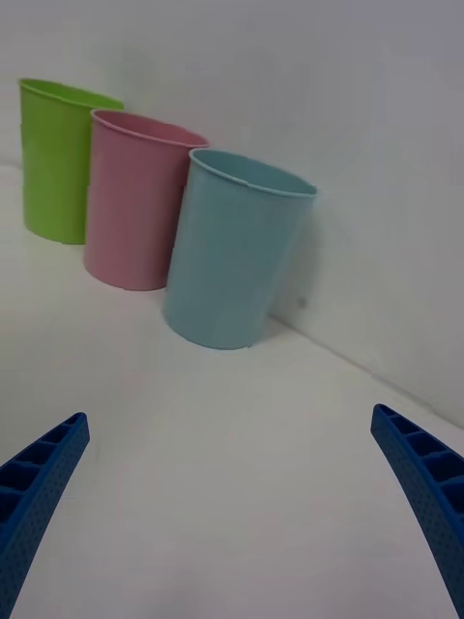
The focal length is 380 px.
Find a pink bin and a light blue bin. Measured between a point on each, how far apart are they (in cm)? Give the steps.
Pink bin: pixel (134, 202), depth ≈ 49.8 cm
Light blue bin: pixel (238, 256), depth ≈ 43.6 cm
Gap across the image ≈ 15.6 cm
Depth gap = 49.8 - 43.6 = 6.2 cm
Distance = sqrt(gap across the image^2 + depth gap^2) = sqrt(15.6^2 + 6.2^2) = 16.8 cm
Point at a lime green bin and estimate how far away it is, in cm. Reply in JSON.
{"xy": [55, 163], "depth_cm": 57.7}
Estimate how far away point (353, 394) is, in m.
0.513
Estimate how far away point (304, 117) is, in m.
0.508
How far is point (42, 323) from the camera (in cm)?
45.6
